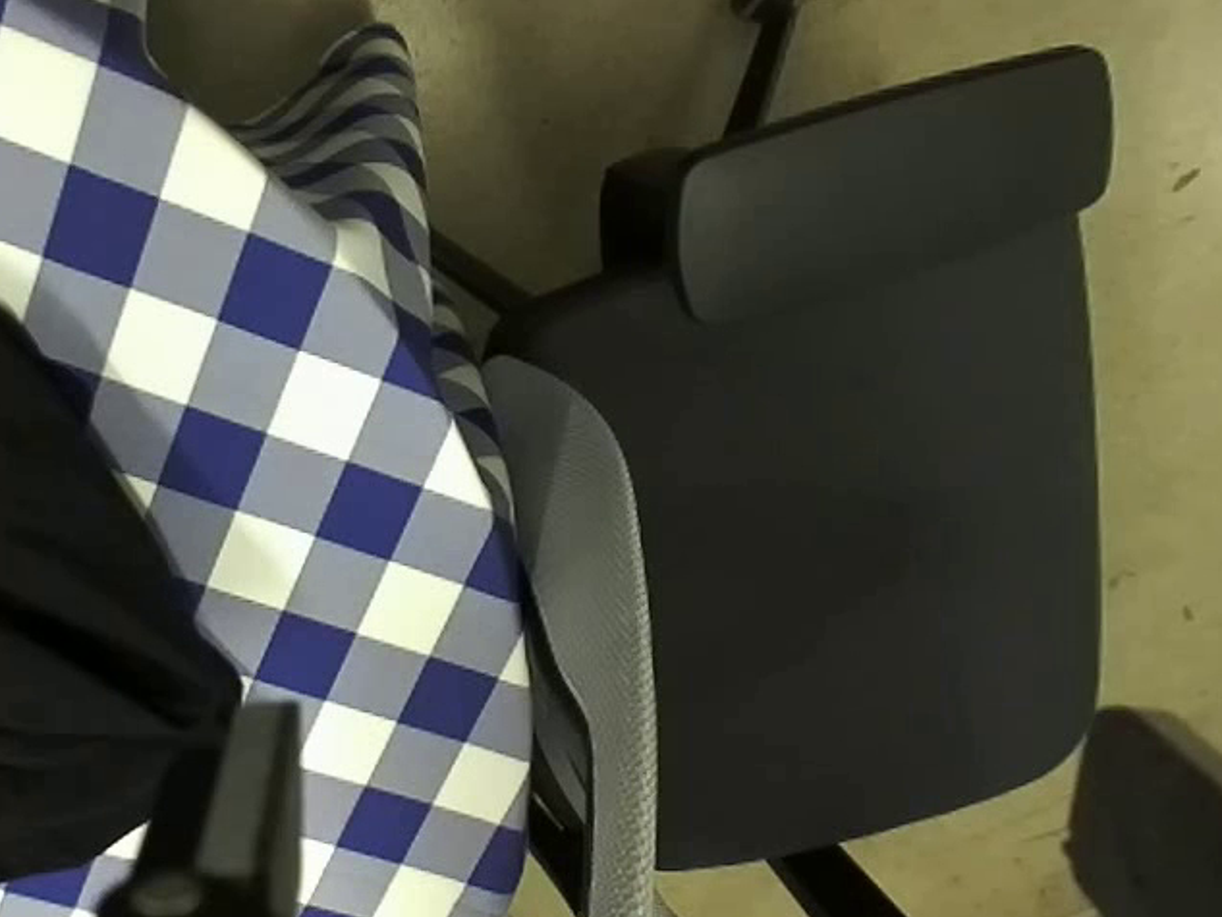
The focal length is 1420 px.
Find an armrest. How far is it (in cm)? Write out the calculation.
Location: (856, 192)
Opposite edges: (673, 245), (1111, 120)
Size in pixels = sqrt((1111 - 673)**2 + (245 - 120)**2) = 455 px
Physical size ~ 27.4 cm
Distance from the camera = focal length * physical size / size in pixels = 1420 * 27.4 / 455 = 85.5 cm
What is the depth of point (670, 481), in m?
0.992
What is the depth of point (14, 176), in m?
0.600
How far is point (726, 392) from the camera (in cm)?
96.6
